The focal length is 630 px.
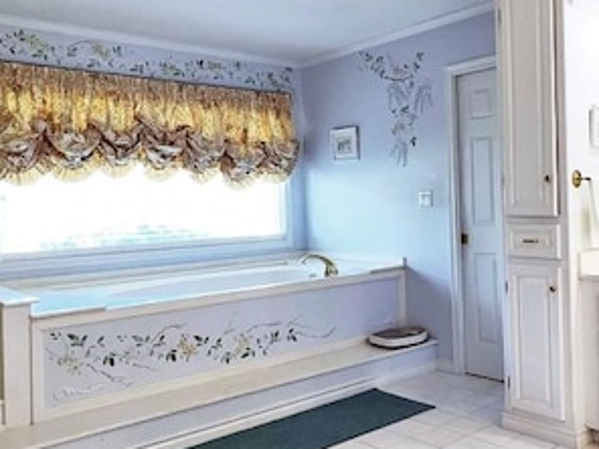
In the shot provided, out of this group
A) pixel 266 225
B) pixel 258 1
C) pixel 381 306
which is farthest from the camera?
pixel 266 225

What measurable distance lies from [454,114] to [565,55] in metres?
1.35

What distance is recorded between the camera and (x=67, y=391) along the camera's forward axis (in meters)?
3.30

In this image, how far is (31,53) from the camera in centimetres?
424

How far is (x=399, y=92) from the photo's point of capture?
4396 millimetres

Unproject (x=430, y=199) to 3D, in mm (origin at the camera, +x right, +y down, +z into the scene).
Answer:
(909, -176, 4236)

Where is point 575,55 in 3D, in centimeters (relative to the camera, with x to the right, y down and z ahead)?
(129, -79, 274)

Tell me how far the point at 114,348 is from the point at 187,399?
448mm

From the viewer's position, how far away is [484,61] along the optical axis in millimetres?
3774

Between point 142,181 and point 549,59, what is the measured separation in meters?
2.99

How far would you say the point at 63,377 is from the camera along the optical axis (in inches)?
129

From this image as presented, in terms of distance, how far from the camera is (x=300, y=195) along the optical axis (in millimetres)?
5353

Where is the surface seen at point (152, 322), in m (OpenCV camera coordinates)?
(-0.75, 0.51, 3.51)

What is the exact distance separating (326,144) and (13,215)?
2.21 meters

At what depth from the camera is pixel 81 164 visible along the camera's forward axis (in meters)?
4.36

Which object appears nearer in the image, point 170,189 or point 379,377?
point 379,377

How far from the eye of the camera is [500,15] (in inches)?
116

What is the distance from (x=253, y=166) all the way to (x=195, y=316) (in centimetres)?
168

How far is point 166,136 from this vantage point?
15.2ft

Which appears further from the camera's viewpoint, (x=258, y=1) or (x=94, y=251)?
(x=94, y=251)

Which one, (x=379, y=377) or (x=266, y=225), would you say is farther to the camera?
(x=266, y=225)

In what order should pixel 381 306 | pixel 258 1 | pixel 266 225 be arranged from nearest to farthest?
pixel 258 1, pixel 381 306, pixel 266 225

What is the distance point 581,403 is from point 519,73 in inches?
62.8
